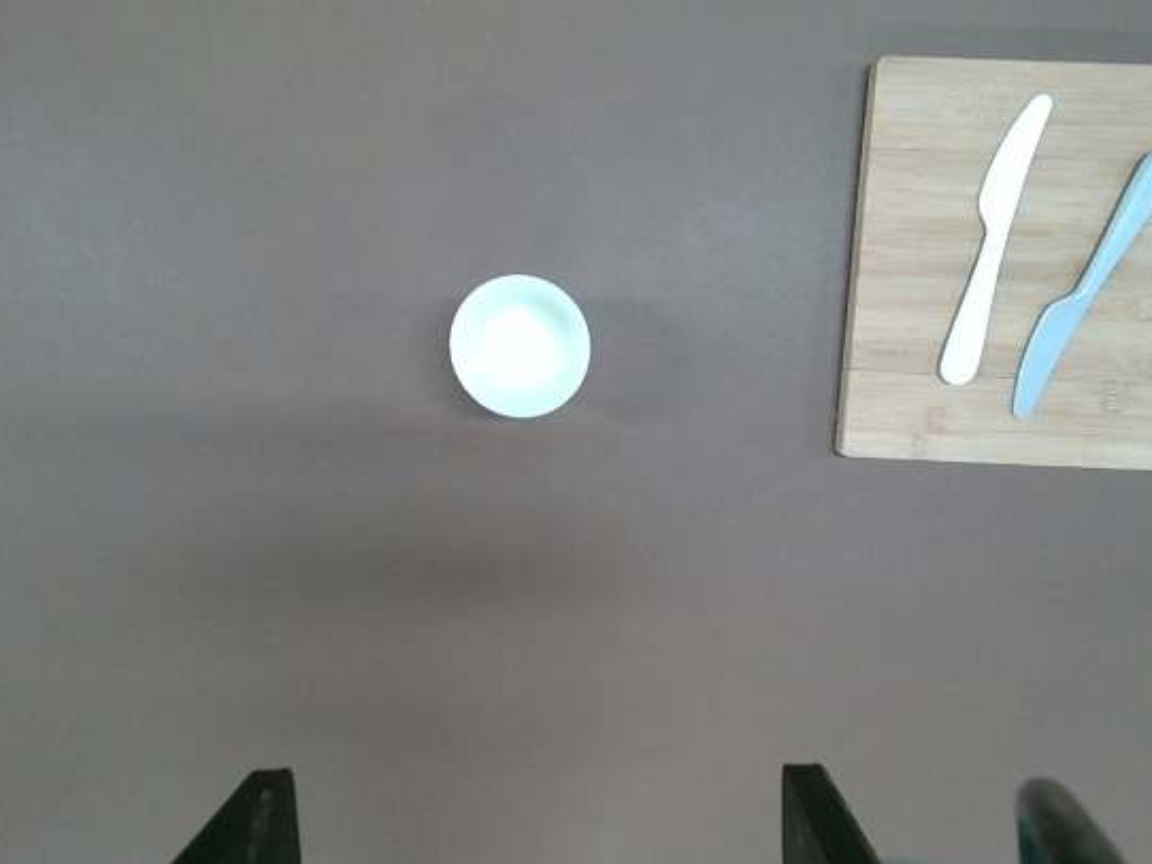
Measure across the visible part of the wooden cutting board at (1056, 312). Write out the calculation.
Real size ≈ 23.6 cm
Endpoints: (1052, 464), (1065, 64)
Size in the image = √((1065 - 1052)² + (464 - 64)²) = 400 px
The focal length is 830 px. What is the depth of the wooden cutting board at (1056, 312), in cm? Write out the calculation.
Depth = focal length × real size / size in the image = 830 × 23.6 / 400 = 49.0 cm
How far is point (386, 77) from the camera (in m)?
0.497
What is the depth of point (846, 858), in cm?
11.5
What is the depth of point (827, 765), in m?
0.571
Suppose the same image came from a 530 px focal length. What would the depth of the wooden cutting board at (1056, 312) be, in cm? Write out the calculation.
Depth = focal length × real size / size in the image = 530 × 23.6 / 400 = 31.3 cm
